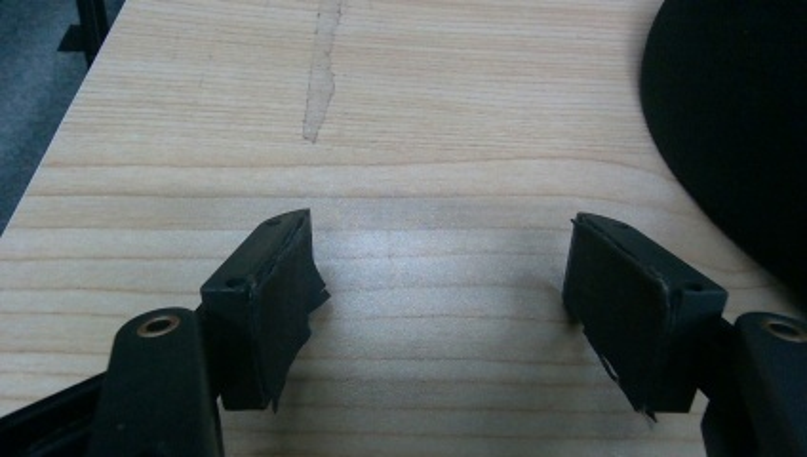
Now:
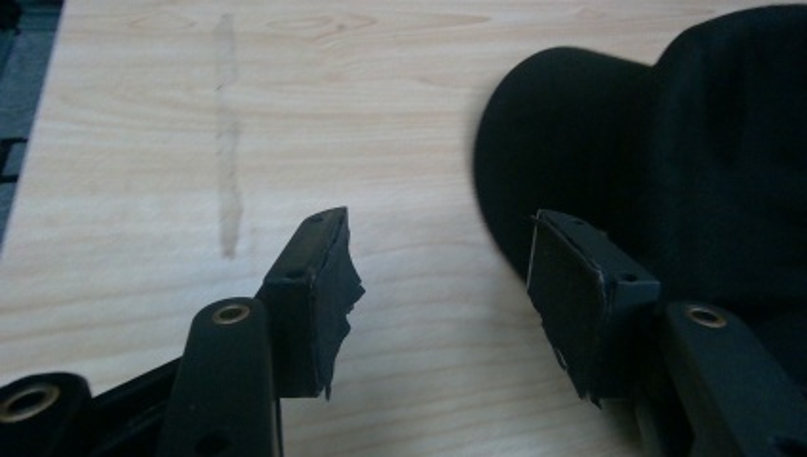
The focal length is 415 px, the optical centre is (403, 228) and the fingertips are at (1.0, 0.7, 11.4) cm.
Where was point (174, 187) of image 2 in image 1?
[260, 61]
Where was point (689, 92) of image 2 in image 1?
out of view
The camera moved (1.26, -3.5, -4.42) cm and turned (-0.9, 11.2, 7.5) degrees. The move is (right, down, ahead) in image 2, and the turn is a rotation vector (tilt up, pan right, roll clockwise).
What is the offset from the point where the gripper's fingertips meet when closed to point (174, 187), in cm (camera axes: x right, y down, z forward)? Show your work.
Match in image 1: (260, 61)
Lens distortion: small
Corrected for the turn = (260, 61) rotated by (0.9, -11.2, -7.5) degrees = (136, 64)
Disparity in y = 64 − 187 = -123 px
Pixels from centre = 64 − 228 = -164 px
Depth = (focal length × move down − pixels from centre × move ahead) / disparity = (415 × (-3.5) − (-164) × (-4.42)) / (-123) = (-1452.5 − 724.88) / (-123) = -2177.38 / (-123) = 17.7 cm
Right of the camera = (x − centre x) × depth / focal length = (174 − 403) × 17.7 / 415 = -9.8 cm
Down from the camera = (y − centre y) × depth / focal length = (187 − 228) × 17.7 / 415 = -1.7 cm
From the fingertips = (right, down, depth) − fingertips = (-9.8, -1.7, 17.7) − (1.0, 0.7, 11.4) = (-10.8, -2.4, 6.3) cm
Would the fingertips close on that exact spot? no
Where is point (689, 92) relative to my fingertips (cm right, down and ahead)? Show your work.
Match in image 1: out of view, so can't triangulate
Depth ≈ 15.5 cm
Right of the camera ≈ 10.8 cm
Down from the camera ≈ -5.2 cm
From the fingertips = (right, down, depth) − fingertips = (10.8, -5.2, 15.5) − (1.0, 0.7, 11.4) = (9.8, -5.9, 4.1) cm
Would the fingertips close on that exact spot? no
